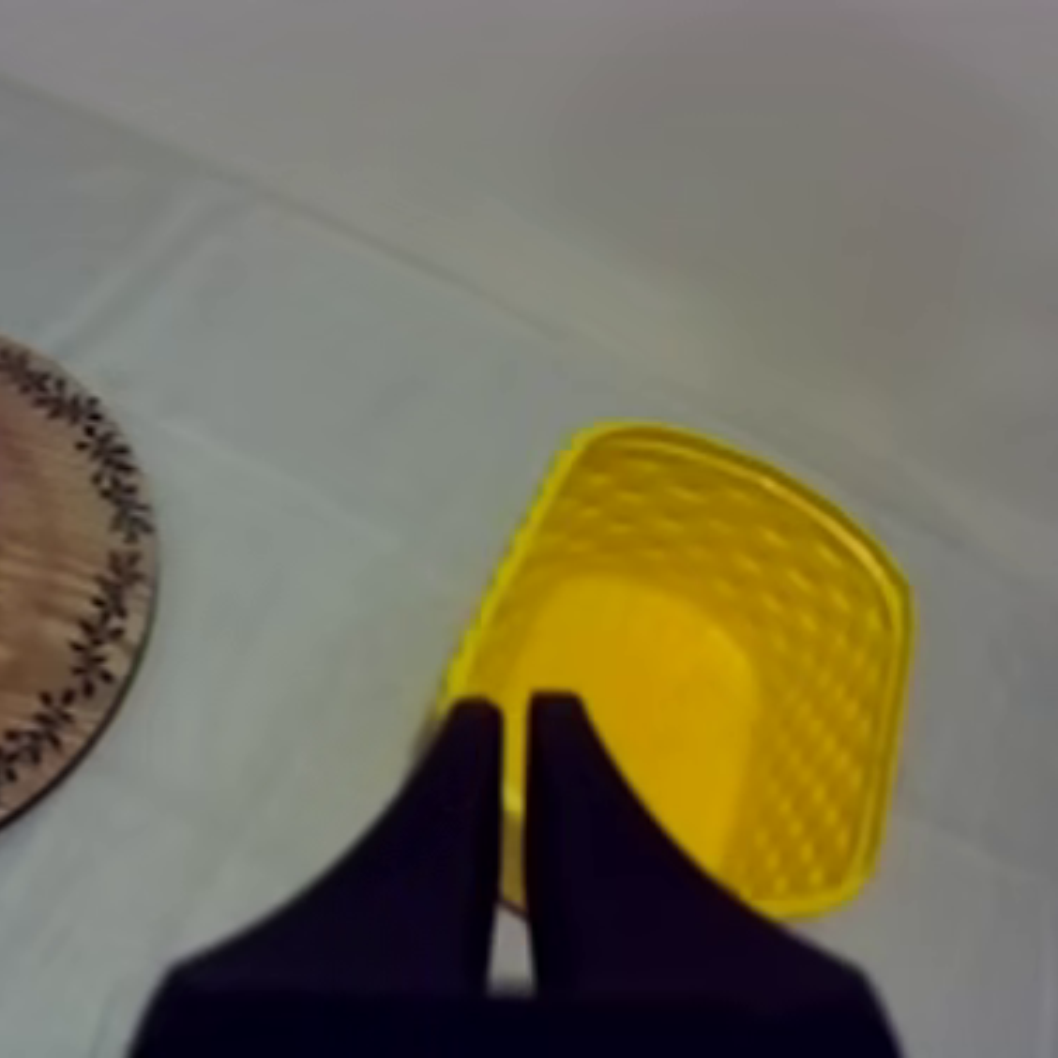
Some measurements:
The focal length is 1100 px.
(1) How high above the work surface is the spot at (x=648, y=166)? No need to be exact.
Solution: Its height is 0.12 m.
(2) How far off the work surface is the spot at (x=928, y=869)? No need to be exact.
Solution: It's 0.00 m up.
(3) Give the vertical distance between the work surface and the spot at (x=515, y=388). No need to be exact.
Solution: It's 0.00 m up.
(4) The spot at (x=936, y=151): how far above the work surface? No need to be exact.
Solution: Its height is 0.21 m.
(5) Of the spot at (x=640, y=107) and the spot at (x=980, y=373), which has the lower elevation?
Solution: The spot at (x=980, y=373) is lower.
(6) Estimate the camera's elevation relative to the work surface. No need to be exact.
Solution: It's 0.44 m up.
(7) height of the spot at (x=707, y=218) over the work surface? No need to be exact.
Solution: It's 0.11 m up.
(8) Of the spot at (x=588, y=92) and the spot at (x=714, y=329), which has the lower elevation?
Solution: It's the spot at (x=714, y=329).
